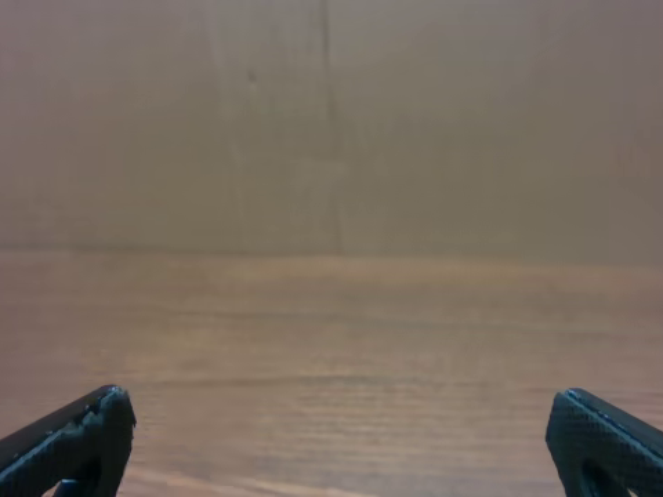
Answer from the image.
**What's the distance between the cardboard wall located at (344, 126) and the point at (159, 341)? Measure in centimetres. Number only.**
33.6

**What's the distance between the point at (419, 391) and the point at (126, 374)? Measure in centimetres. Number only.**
27.5

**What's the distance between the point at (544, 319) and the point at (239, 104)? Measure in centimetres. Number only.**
44.9

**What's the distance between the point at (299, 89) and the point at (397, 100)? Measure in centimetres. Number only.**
12.3

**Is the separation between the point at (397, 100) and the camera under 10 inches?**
No.

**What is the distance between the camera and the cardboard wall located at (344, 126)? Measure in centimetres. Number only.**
57.0

